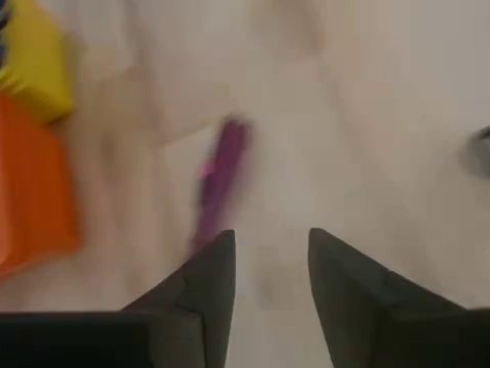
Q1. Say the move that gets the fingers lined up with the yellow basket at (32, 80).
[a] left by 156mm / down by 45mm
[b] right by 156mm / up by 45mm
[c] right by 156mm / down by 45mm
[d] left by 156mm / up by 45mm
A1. d

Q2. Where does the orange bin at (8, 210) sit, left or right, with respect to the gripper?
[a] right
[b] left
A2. b

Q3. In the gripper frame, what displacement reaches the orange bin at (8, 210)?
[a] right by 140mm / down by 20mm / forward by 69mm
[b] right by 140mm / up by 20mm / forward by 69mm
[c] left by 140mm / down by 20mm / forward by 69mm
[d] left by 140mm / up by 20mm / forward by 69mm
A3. c

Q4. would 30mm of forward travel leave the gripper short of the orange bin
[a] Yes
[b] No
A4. a

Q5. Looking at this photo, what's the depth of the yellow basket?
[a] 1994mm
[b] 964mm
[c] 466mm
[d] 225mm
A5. d

